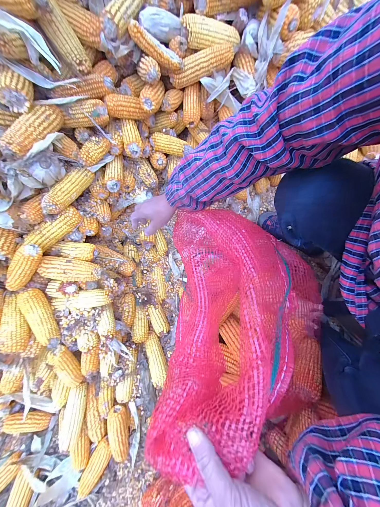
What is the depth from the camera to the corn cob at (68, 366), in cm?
47.9
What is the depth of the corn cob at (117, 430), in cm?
52.0
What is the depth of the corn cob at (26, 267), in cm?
40.7
